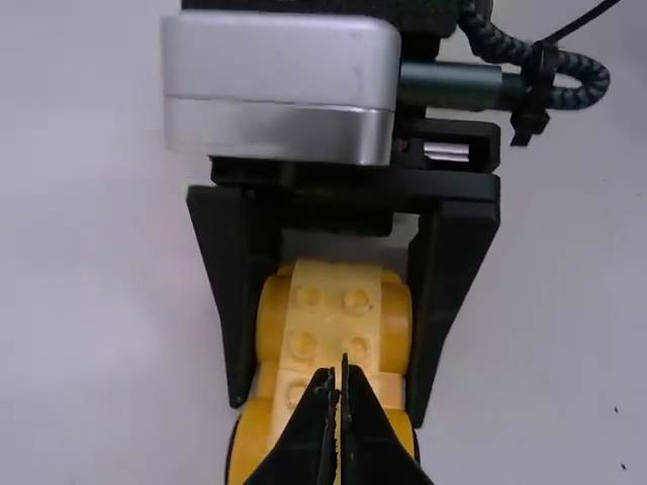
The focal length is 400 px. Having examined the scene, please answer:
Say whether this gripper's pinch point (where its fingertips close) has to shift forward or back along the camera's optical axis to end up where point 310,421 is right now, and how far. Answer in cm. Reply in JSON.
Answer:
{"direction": "back", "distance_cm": 2.8}

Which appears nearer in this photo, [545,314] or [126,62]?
[545,314]

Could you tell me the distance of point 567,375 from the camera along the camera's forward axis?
6.52 inches

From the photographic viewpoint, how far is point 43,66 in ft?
0.816

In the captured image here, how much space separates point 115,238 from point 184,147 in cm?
12.4

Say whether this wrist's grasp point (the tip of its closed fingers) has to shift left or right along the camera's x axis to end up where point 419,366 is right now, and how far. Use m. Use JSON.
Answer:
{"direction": "right", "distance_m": 0.029}

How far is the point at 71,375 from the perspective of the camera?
15.6 cm

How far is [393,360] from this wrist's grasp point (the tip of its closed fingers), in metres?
0.046

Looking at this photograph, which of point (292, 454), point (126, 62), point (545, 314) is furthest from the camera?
point (126, 62)

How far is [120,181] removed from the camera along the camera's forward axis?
0.205 meters

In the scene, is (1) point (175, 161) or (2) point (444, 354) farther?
(1) point (175, 161)

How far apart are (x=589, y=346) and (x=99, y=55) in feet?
1.073

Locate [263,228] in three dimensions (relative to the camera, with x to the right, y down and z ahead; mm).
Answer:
(-25, -6, 146)

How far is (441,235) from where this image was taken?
121mm

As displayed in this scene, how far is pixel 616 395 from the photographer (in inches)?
6.39

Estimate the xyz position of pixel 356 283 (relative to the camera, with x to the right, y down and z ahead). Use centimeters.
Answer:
(0.8, 1.3, 13.8)

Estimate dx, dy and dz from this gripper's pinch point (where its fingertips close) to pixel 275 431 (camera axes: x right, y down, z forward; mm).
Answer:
(-18, 22, 25)

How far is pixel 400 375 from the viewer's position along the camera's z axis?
138 millimetres

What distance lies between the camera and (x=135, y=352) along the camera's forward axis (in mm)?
161

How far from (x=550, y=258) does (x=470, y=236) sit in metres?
0.100

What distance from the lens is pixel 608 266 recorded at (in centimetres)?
19.4

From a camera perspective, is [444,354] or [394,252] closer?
[444,354]

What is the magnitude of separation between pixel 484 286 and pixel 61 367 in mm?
185

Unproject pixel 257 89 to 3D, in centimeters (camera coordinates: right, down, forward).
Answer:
(-1.6, -3.3, 8.3)

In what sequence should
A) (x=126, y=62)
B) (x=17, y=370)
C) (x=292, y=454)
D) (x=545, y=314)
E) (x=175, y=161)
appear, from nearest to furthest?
(x=292, y=454), (x=17, y=370), (x=545, y=314), (x=175, y=161), (x=126, y=62)

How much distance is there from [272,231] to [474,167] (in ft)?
0.263

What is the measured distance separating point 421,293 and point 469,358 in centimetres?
5.6
